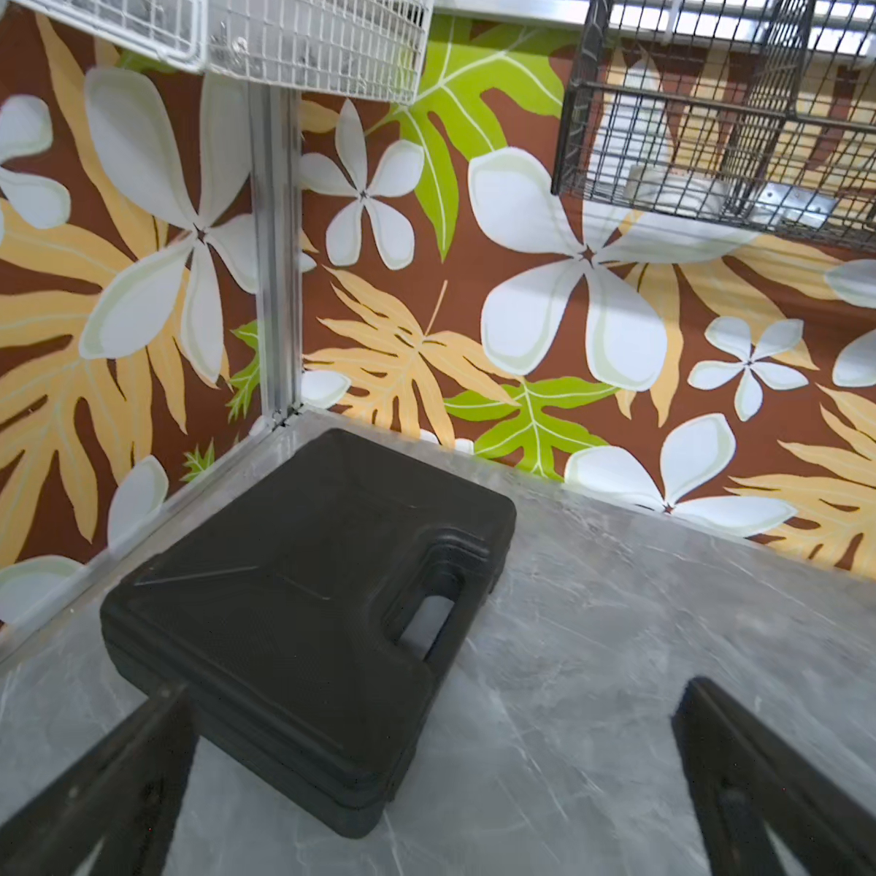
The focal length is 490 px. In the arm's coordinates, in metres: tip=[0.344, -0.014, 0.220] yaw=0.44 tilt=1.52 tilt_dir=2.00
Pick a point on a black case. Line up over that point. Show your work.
Black case: at (304, 592)
Where the gripper would land: below the picture
Error right in the picture ≈ -0.055 m
Error up in the picture ≈ 0.154 m
Picture right, in the arm's axes = (cos(yaw), sin(yaw)) = (cos(0.44), sin(0.44)) = (0.905, 0.426)
Picture up, in the arm's axes = (-sin(yaw), cos(yaw)) = (-0.426, 0.905)
Move = error right × picture right + error up × picture up = -0.055 × (0.905, 0.426) + 0.154 × (-0.426, 0.905) = (-0.115, 0.116) m
Goal = tip + move = (0.344, -0.014) + (-0.115, 0.116) = (0.229, 0.102) m
Distance to move = √((-0.115)² + 0.116²) = 0.163 m
Lined up to begin with (within 0.02 m)? 0.163 ≥ 0.02, so no
